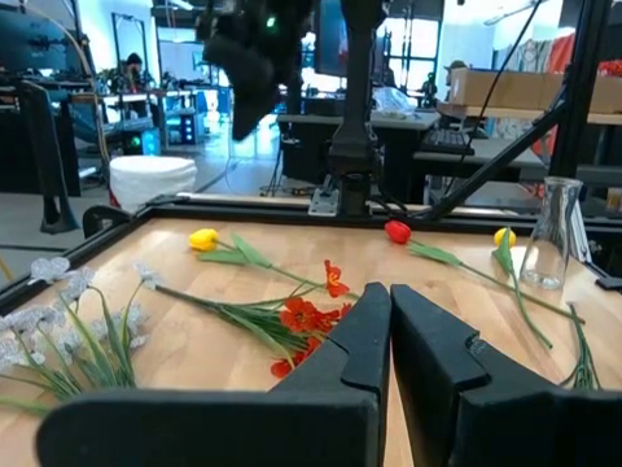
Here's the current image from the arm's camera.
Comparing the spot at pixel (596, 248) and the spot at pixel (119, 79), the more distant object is the spot at pixel (119, 79).
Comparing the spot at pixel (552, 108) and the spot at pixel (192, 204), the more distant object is the spot at pixel (192, 204).
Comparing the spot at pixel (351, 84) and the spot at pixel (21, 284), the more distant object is the spot at pixel (351, 84).
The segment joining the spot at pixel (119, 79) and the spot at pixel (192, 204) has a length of 416.7 cm.
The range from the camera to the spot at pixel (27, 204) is 361.4 cm.
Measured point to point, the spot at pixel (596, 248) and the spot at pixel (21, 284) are 86.7 cm apart.
